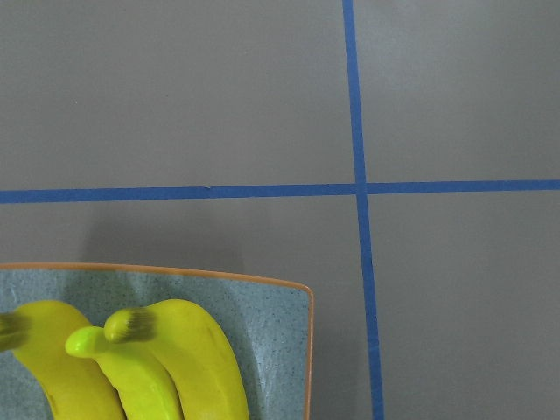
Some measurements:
Depth estimate for the spot at (73, 396), please.
23.0 cm

Depth of the spot at (287, 56) from the viewer?
36.5 cm

How much distance separates the camera from the spot at (276, 230)?
34.6 cm

Find the depth of the spot at (382, 76).
37.9 cm

Compute the depth of the spot at (173, 63) in camera coordinates.
34.5 cm

